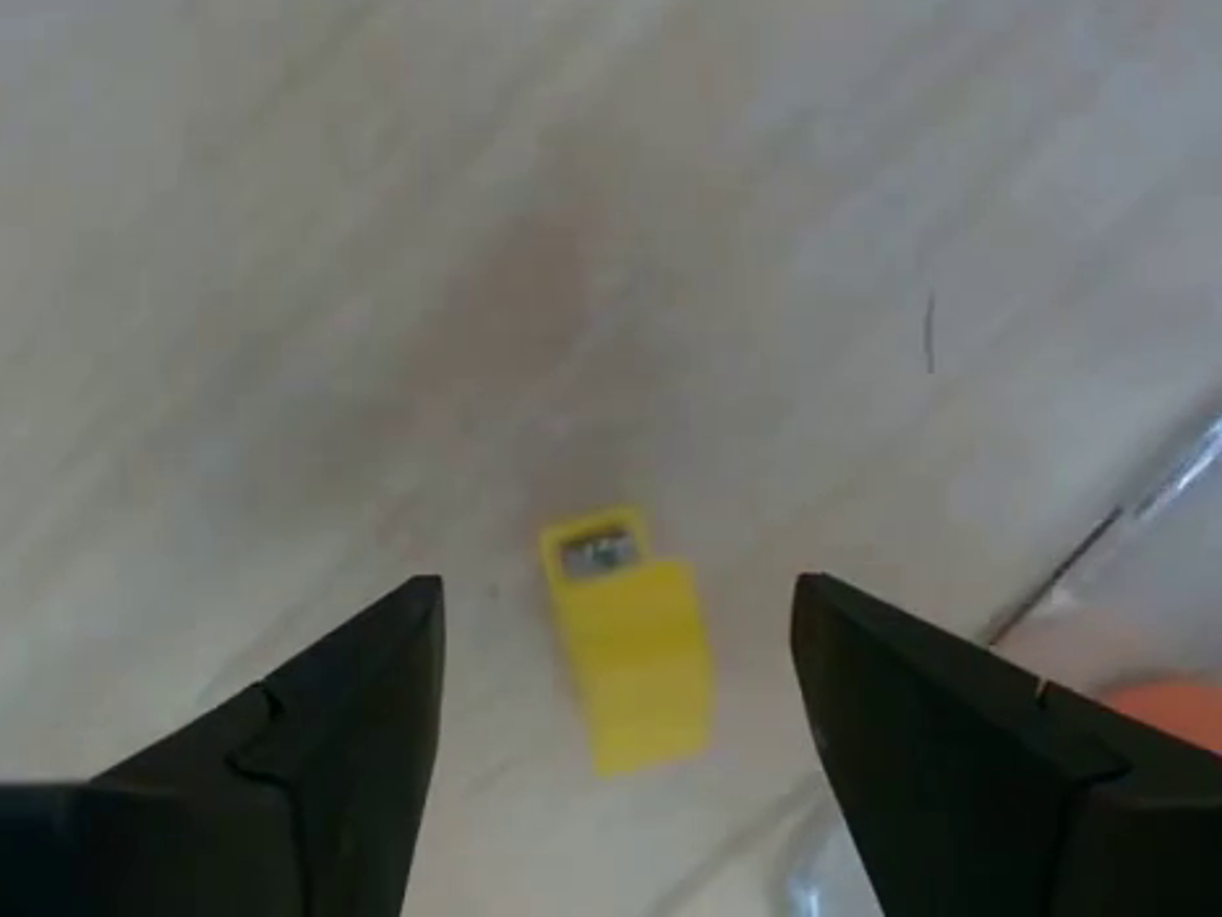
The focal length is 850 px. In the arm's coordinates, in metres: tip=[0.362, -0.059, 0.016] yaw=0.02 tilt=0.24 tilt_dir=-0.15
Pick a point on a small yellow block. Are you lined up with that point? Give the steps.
Small yellow block: pixel (625, 594)
Going straight down, the gripper lands at: (572, 531)
Error right in the image ≈ 0.008 m
Error up in the image ≈ -0.012 m
Image right, in the arm's axes = (cos(yaw), sin(yaw)) = (cos(0.02), sin(0.02)) = (1.000, 0.020)
Image up, in the arm's axes = (-sin(yaw), cos(yaw)) = (-0.020, 1.000)
Move = error right · image right + error up · image up = 0.008 · (1.000, 0.020) + (-0.012) · (-0.020, 1.000) = (0.008, -0.012) m
Goal = tip + move = (0.362, -0.059) + (0.008, -0.012) = (0.370, -0.071) m
Length of the move = √(0.008² + (-0.012)²) = 0.014 m
Lined up (within 0.02 m)? 0.014 < 0.02, so yes
